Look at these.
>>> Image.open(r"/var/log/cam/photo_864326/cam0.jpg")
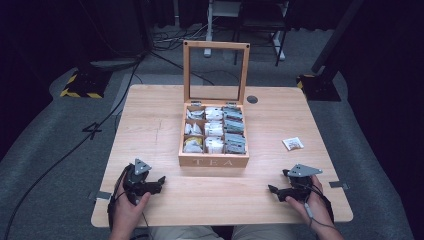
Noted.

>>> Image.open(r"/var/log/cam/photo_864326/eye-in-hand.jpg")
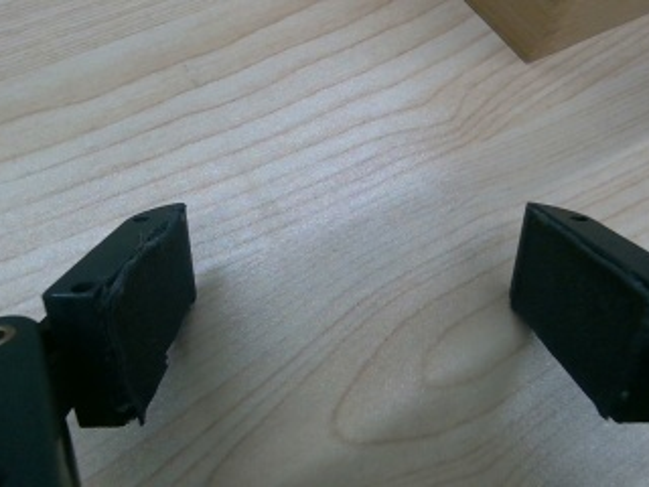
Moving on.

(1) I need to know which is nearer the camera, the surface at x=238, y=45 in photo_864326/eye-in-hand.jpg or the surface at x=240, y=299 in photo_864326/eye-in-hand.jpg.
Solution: The surface at x=240, y=299 in photo_864326/eye-in-hand.jpg.
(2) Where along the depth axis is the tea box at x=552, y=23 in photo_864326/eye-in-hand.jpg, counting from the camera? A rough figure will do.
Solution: 12 centimetres.
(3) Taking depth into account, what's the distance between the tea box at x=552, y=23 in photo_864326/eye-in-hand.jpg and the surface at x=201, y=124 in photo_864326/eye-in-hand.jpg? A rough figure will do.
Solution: 10 centimetres.
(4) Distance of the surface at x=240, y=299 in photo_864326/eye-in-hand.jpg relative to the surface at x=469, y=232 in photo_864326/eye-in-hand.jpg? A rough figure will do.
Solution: 6 centimetres.
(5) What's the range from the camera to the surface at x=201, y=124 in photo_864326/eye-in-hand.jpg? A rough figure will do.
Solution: 12 centimetres.
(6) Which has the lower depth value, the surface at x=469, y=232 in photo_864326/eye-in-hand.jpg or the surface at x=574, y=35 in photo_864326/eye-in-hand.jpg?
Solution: The surface at x=469, y=232 in photo_864326/eye-in-hand.jpg.
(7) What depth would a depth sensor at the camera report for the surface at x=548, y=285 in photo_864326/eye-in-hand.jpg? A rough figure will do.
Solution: 8 centimetres.
